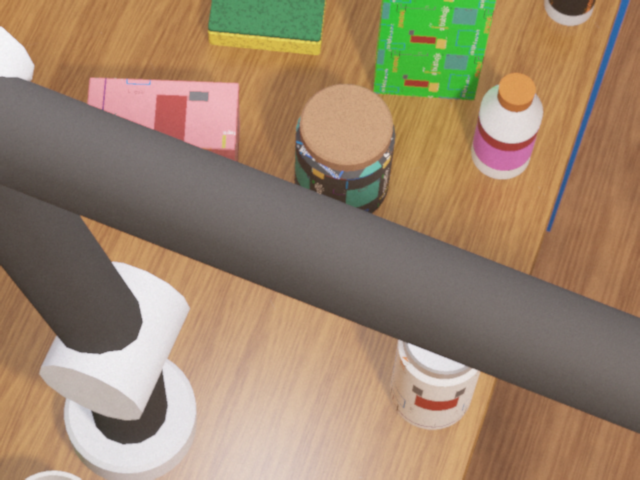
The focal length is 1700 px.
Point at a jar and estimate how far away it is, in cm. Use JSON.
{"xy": [345, 146], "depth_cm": 136.5}
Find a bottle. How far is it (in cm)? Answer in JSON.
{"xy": [507, 127], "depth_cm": 140.4}
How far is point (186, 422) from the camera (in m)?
1.336
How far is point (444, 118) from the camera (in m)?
1.502
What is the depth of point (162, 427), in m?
1.334
